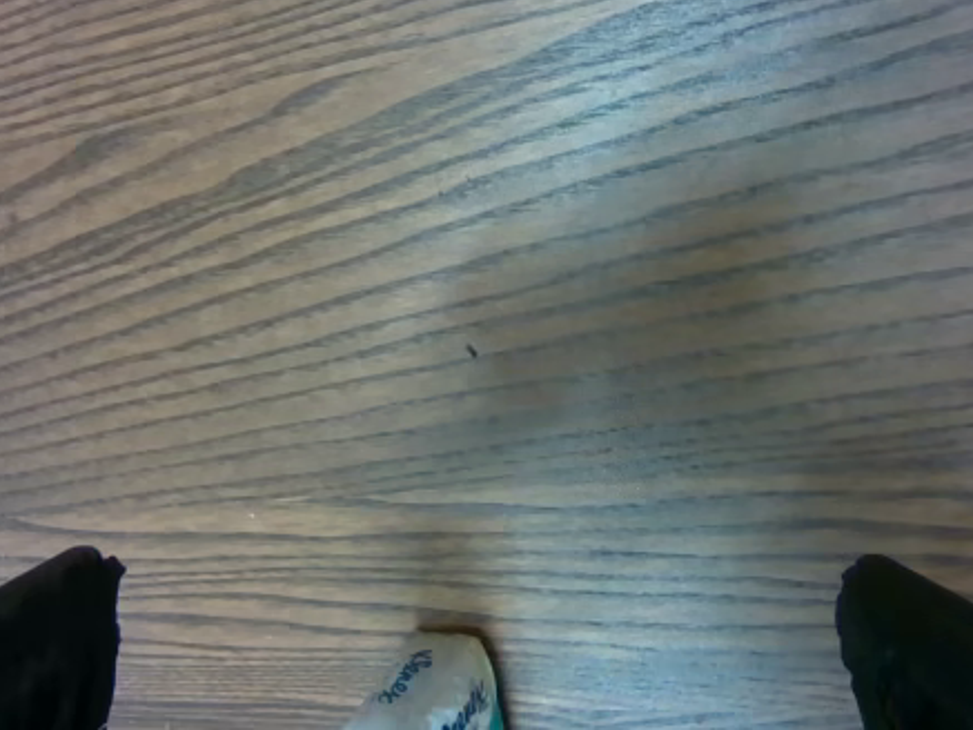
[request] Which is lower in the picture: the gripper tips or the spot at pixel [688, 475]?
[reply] the gripper tips
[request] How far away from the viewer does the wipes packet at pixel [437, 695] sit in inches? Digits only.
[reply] 7.5
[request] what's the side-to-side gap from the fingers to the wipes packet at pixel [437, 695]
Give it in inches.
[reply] left by 0.6
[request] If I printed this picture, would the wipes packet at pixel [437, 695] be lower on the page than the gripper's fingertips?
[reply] yes
